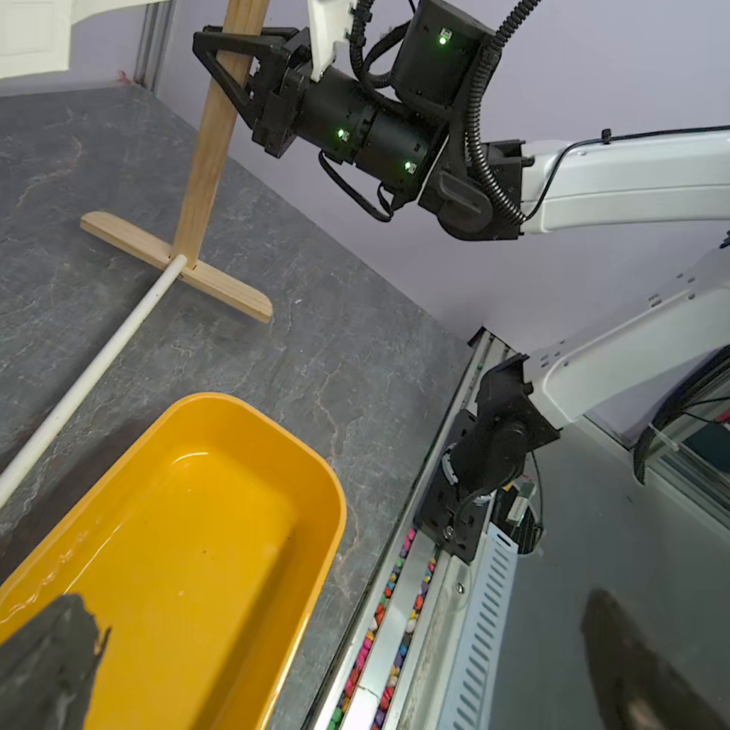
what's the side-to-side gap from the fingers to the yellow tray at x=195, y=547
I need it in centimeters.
Should be 10.4 centimeters to the left.
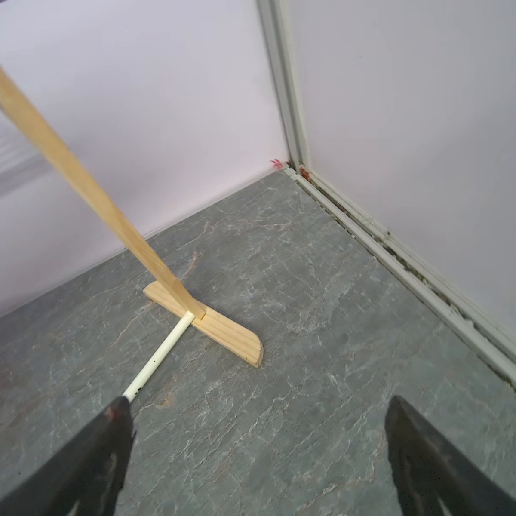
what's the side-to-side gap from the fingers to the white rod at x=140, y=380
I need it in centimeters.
Should be 14.0 centimeters to the left.
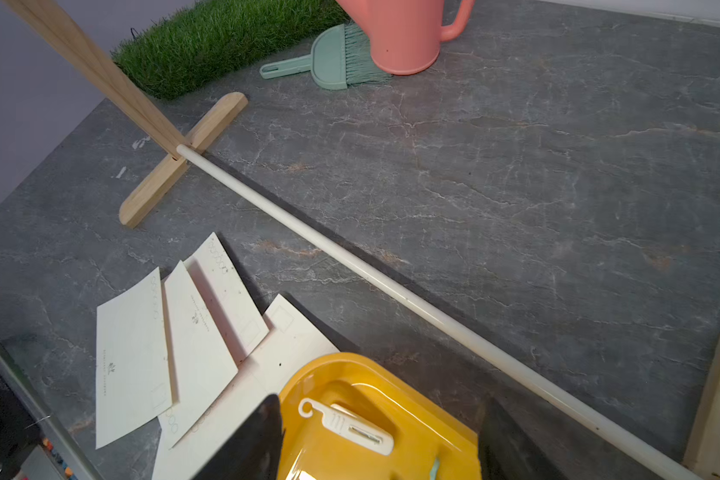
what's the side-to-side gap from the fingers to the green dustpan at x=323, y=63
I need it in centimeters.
Should be 8.0 centimeters to the left.
